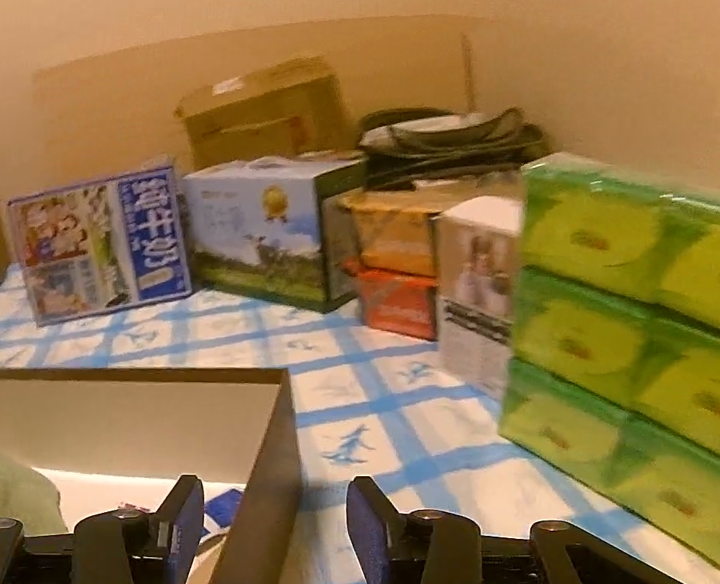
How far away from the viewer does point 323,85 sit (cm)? 144.5 cm
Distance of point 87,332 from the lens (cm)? 82.0 cm
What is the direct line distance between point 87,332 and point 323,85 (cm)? 93.5 cm
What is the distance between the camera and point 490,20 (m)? 1.546 m
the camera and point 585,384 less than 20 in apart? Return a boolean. true
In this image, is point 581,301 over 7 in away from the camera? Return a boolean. true
